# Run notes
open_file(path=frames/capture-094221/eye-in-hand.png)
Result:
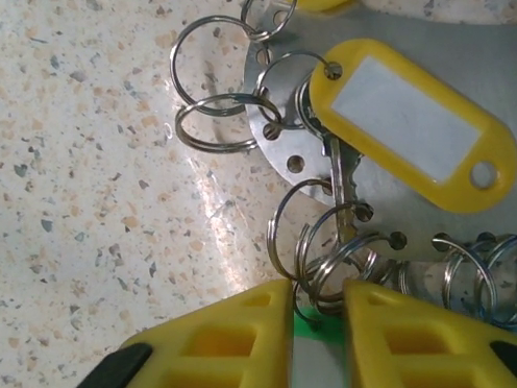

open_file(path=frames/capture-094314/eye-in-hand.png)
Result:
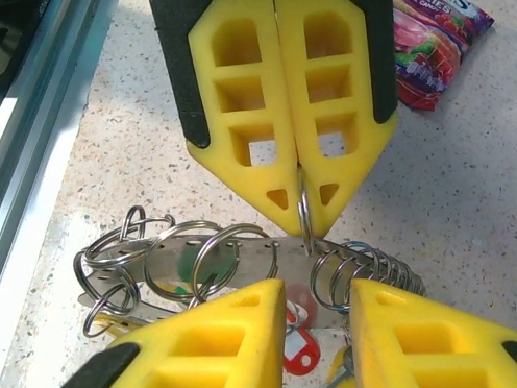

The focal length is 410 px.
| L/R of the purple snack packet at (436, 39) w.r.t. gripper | right |
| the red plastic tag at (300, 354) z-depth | 22.8 centimeters |
